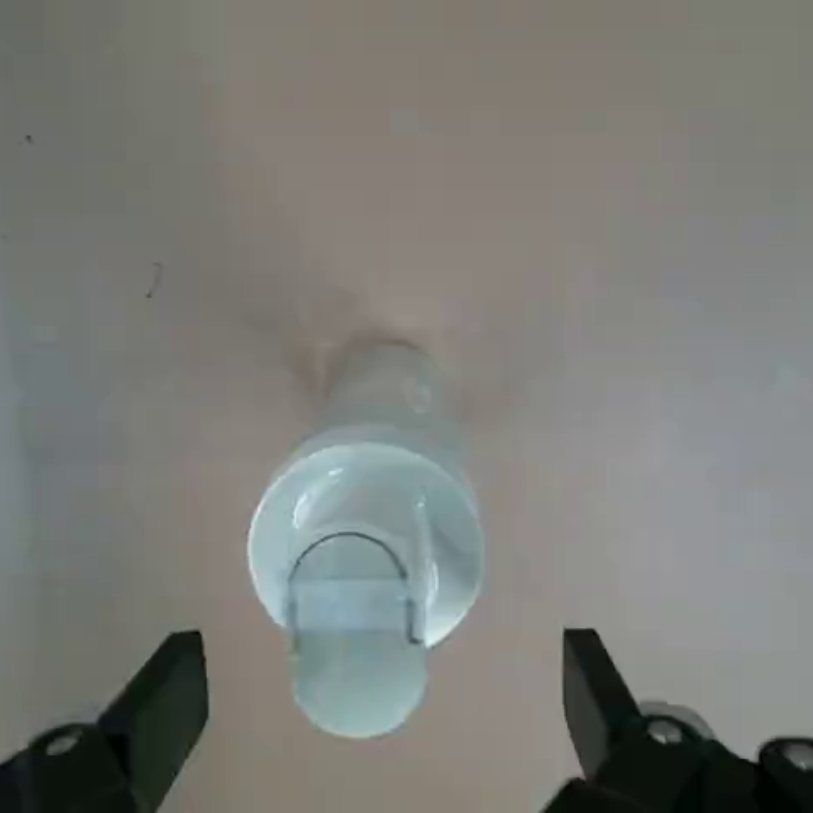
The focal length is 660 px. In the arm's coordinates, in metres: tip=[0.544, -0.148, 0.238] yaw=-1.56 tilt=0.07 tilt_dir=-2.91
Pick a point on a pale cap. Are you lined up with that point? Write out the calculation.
Pale cap: pixel (365, 561)
Going straight down, the gripper lands at: (389, 639)
Gap right in the picture: about -0.005 m
Gap up in the picture: about 0.027 m
Picture right, in the arm's axes = (cos(yaw), sin(yaw)) = (cos(-1.56), sin(-1.56)) = (0.011, -1.000)
Picture up, in the arm's axes = (-sin(yaw), cos(yaw)) = (1.000, 0.011)
Move = gap right * picture right + gap up * picture up = -0.005 * (0.011, -1.000) + 0.027 * (1.000, 0.011) = (0.027, 0.005) m
Target = tip + move = (0.544, -0.148) + (0.027, 0.005) = (0.571, -0.143) m
Distance to move = sqrt(0.027^2 + 0.005^2) = 0.027 m
Lined up (within 0.02 m)? 0.027 >= 0.02, so no
